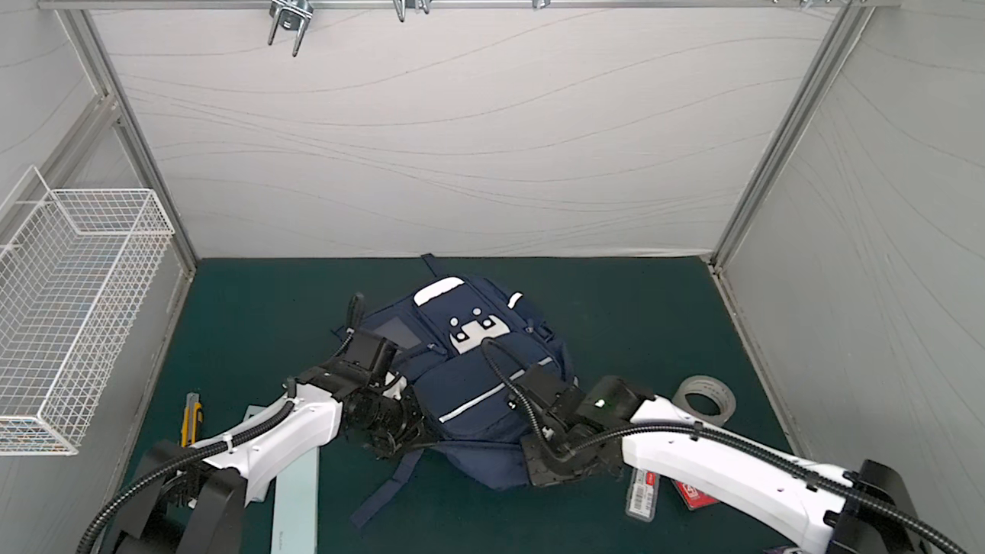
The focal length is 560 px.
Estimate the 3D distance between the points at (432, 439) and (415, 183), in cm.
52.8
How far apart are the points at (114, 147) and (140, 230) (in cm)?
37.4
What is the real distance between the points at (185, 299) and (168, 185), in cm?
24.3
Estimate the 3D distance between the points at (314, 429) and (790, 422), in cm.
91.8
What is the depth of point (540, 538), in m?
0.852
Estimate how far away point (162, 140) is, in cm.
103.1
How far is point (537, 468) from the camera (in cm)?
72.9
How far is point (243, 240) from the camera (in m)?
1.230
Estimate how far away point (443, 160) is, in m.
1.084
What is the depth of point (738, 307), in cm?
123.3
